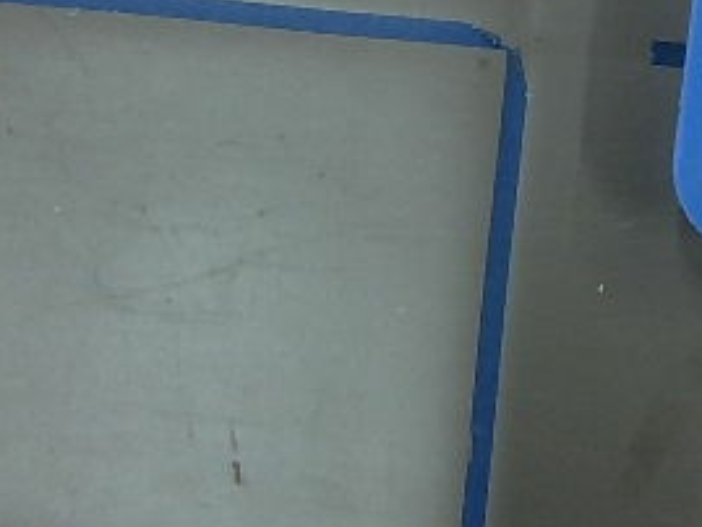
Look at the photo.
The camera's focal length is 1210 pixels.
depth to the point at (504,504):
53.0 cm
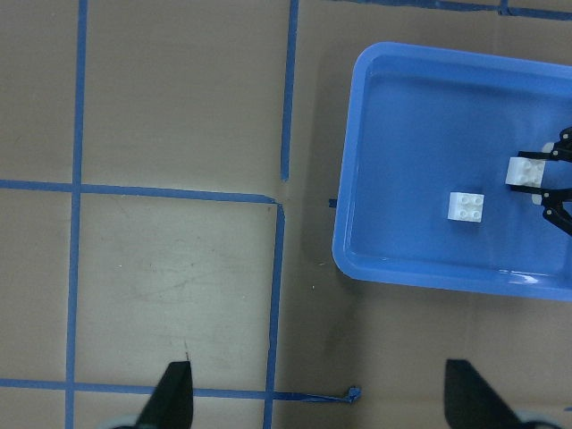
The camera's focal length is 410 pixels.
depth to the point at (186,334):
50.1 cm
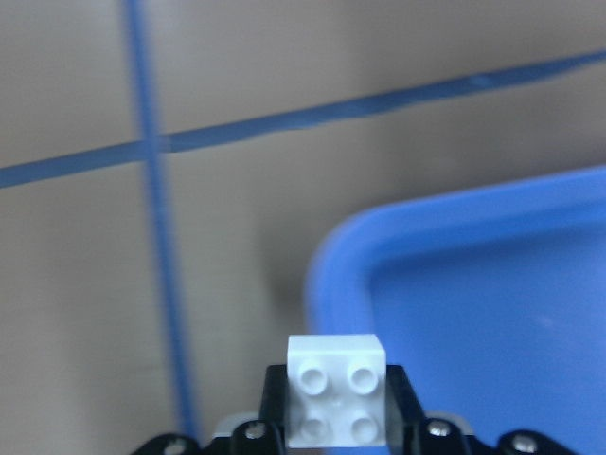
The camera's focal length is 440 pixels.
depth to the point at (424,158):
23.1 cm
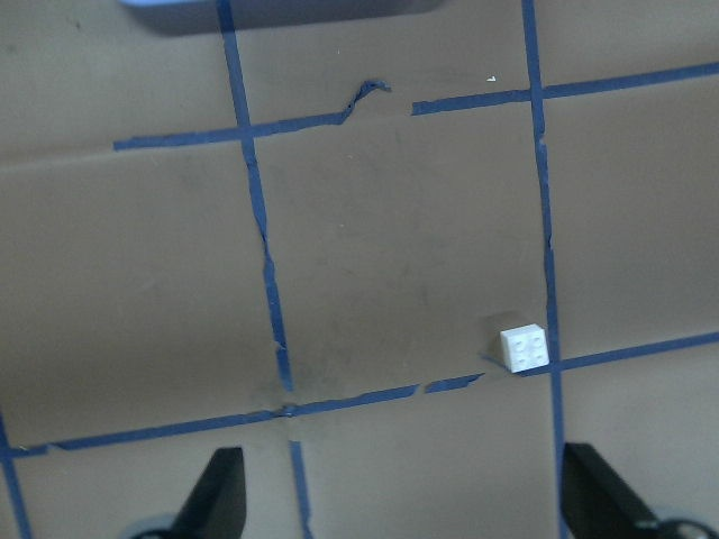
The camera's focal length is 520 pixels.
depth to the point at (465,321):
45.6 cm
